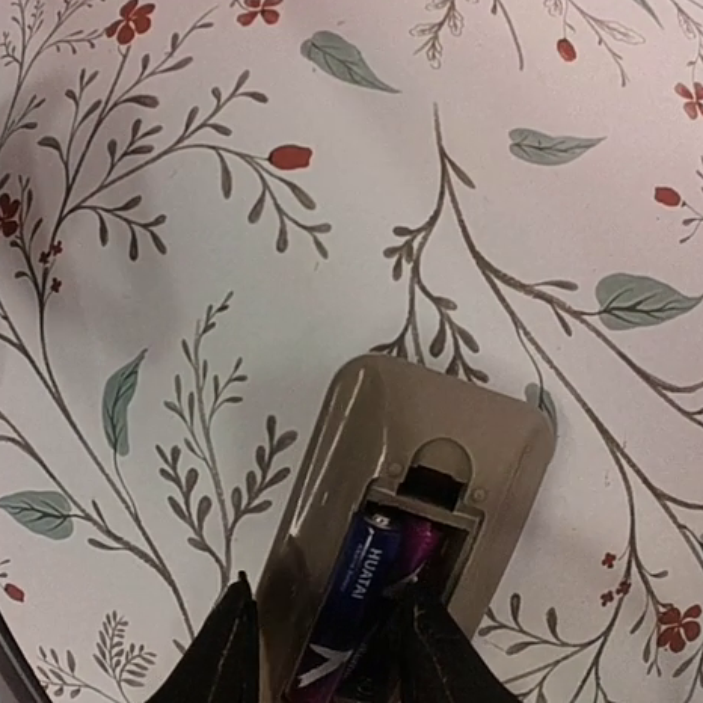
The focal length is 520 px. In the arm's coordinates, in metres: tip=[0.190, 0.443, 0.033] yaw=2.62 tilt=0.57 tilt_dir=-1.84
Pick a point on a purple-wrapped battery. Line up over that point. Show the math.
Purple-wrapped battery: pixel (367, 558)
Going straight down, the gripper lands at: (327, 599)
Error right in the picture ≈ 0.008 m
Error up in the picture ≈ 0.009 m
Picture right, in the arm's axes = (cos(yaw), sin(yaw)) = (cos(2.62), sin(2.62)) = (-0.867, 0.498)
Picture up, in the arm's axes = (-sin(yaw), cos(yaw)) = (-0.498, -0.867)
Move = error right · picture right + error up · picture up = 0.008 · (-0.867, 0.498) + 0.009 · (-0.498, -0.867) = (-0.011, -0.004) m
Goal = tip + move = (0.190, 0.443) + (-0.011, -0.004) = (0.179, 0.439) m
Distance to move = √((-0.011)² + (-0.004)²) = 0.012 m
Already lined up (within 0.02 m)? 0.012 < 0.02, so yes
